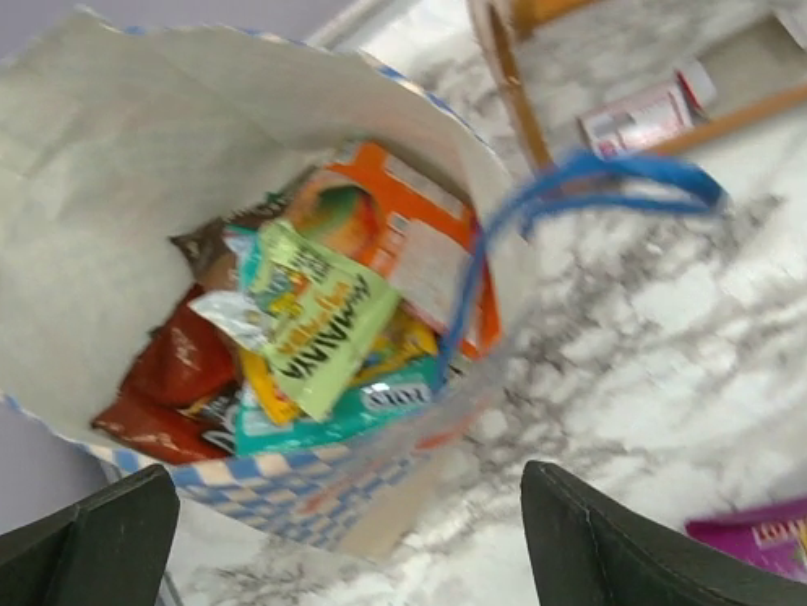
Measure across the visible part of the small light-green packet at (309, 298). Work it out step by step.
Physical span ≈ 7.4 cm
Edge pixels: (269, 364), (337, 254)
Span in pixels = √((337 - 269)² + (364 - 254)²) = 129 px
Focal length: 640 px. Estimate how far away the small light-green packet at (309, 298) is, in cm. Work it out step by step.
Distance = focal length · physical span / span in pixels = 640 · 7.4 / 129 = 36.7 cm
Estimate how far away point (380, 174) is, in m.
0.40
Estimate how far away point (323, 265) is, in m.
0.36
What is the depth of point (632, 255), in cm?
46.2
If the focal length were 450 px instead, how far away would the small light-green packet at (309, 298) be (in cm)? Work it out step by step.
Distance = focal length · physical span / span in pixels = 450 · 7.4 / 129 = 25.8 cm
